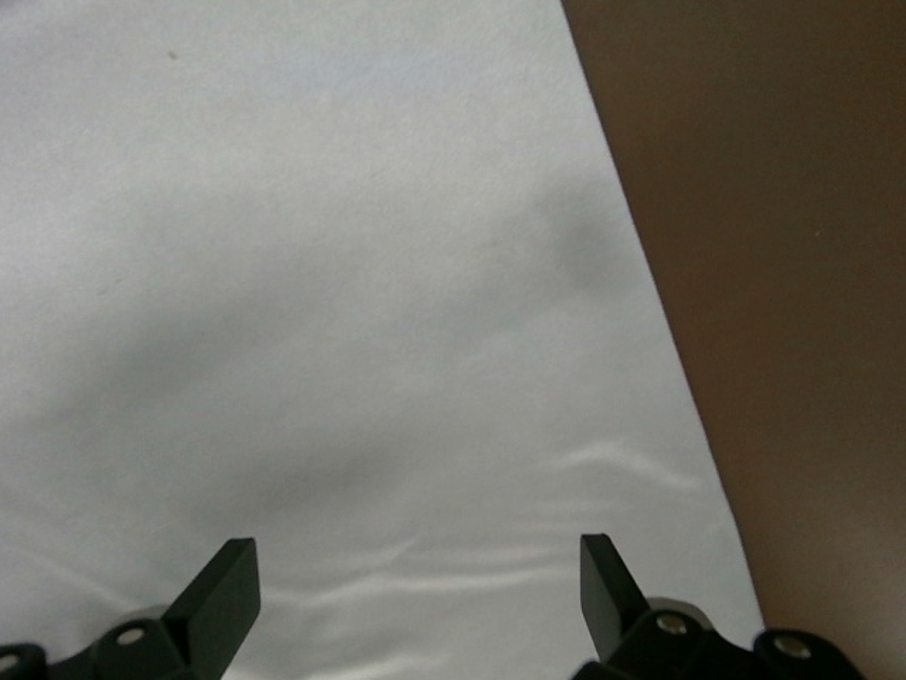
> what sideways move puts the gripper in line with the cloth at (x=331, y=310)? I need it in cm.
Probably 4.6 cm left.
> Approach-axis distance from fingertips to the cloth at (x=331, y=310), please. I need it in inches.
I'd say 3.9 in.
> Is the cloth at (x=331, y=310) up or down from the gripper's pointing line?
It's up in the gripper's frame.
